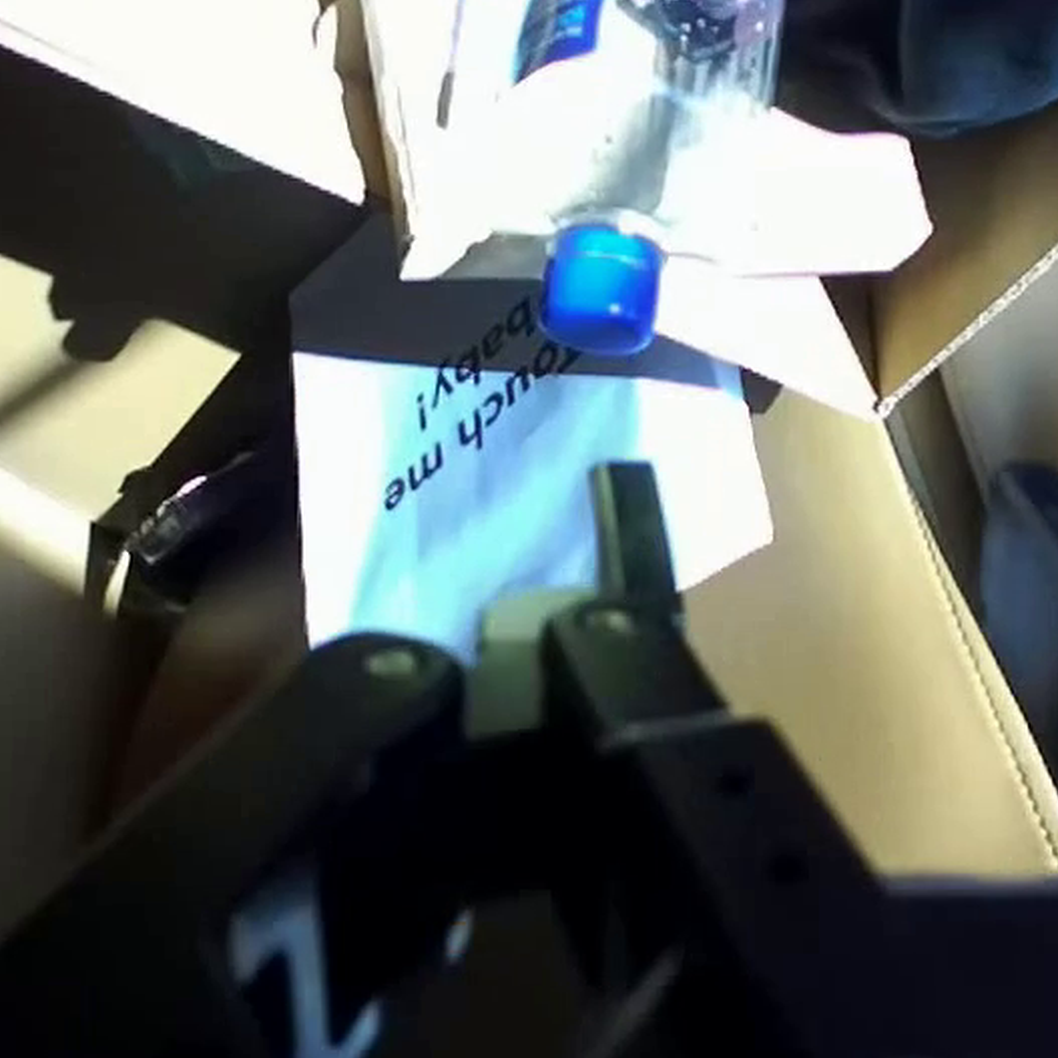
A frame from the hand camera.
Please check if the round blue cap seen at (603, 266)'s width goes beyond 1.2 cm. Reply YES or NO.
YES
